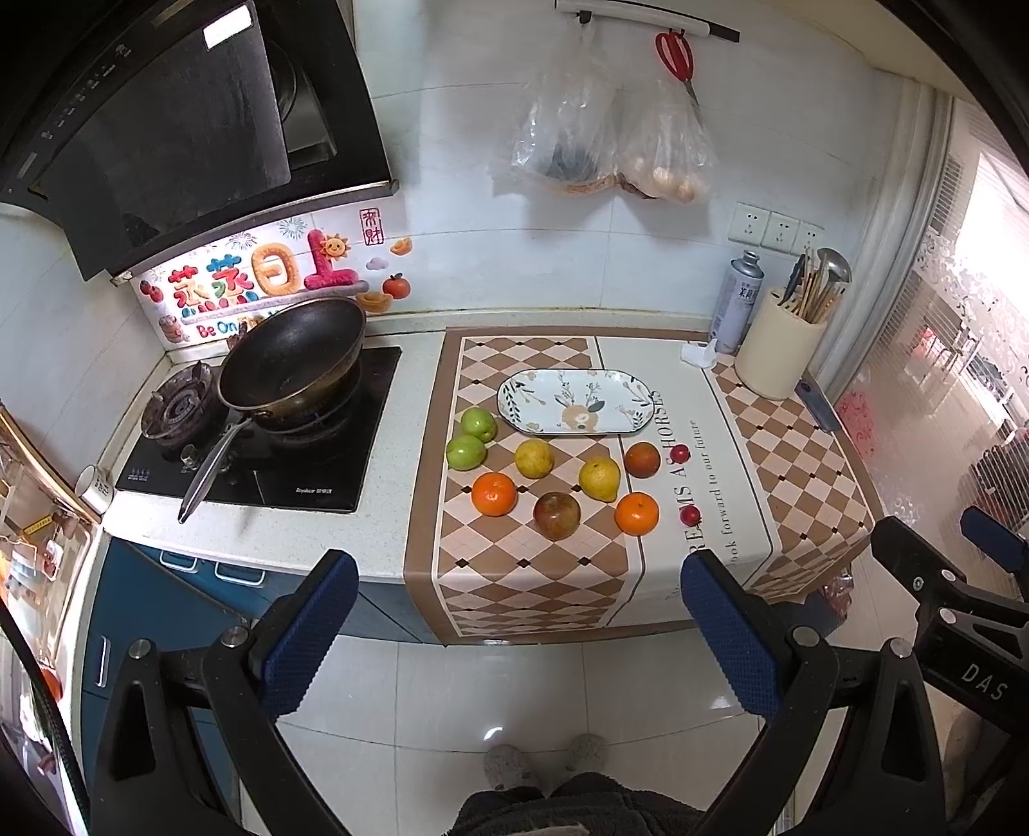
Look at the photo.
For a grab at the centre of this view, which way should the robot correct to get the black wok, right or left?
left
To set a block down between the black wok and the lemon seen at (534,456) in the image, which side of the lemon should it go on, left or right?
left
